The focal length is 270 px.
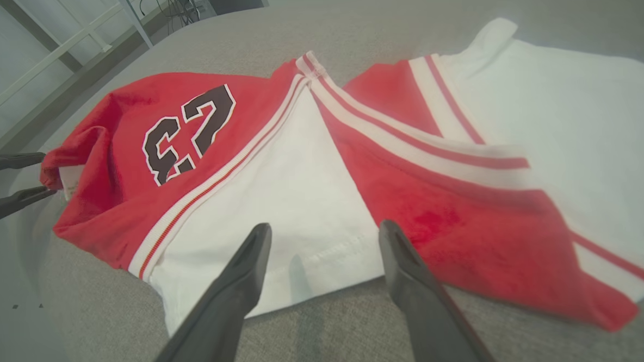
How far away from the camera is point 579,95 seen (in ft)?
0.431

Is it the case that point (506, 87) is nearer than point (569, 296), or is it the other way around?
point (569, 296)

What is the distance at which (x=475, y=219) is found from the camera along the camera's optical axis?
9.6 cm

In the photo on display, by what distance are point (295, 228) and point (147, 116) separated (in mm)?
209

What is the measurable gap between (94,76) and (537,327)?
1.774 m

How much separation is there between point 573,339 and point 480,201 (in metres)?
0.054

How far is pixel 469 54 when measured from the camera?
16.8 centimetres

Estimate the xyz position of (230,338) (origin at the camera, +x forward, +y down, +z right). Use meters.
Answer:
(0.068, 0.041, -0.024)

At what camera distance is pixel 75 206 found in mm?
191

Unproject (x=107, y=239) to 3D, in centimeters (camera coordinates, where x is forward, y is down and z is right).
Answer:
(16.5, 3.8, -13.7)

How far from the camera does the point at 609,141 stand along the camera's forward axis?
11.5cm

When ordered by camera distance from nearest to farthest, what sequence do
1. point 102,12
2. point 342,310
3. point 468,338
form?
1. point 468,338
2. point 342,310
3. point 102,12

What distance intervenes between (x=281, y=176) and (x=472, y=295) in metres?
0.100

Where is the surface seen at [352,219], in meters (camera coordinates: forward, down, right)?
(0.115, 0.017, 0.013)

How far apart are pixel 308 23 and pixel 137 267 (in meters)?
0.294

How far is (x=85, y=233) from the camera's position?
0.548 ft

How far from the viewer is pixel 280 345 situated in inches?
4.65

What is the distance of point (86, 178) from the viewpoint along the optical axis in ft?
0.678

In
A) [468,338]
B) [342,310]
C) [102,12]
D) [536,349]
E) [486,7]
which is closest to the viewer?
[468,338]

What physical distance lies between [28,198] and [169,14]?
149.1 cm

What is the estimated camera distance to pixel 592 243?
95mm

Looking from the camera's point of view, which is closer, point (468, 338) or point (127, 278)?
point (468, 338)

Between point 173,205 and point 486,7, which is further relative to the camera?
point 486,7
